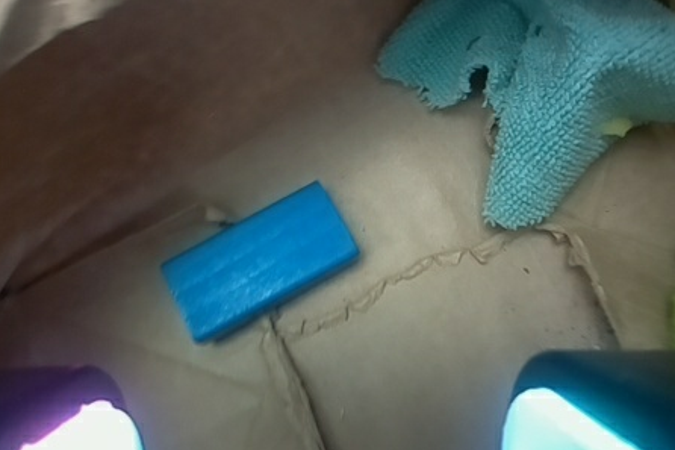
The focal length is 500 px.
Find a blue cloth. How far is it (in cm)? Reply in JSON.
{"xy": [583, 56], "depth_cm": 13.2}
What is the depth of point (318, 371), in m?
0.180
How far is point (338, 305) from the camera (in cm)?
18.3
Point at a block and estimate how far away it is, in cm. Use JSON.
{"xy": [297, 243], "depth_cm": 17.2}
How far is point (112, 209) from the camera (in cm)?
19.2
